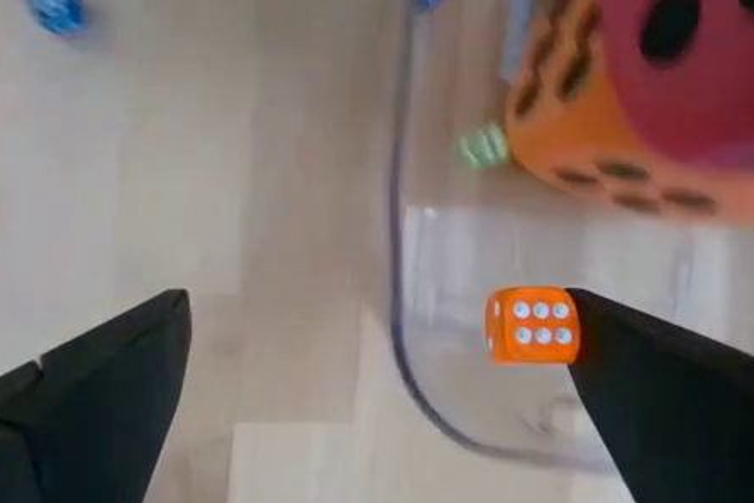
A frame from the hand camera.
[request] I'm curious how wide the tiny orange die is.
[reply] 0.7in
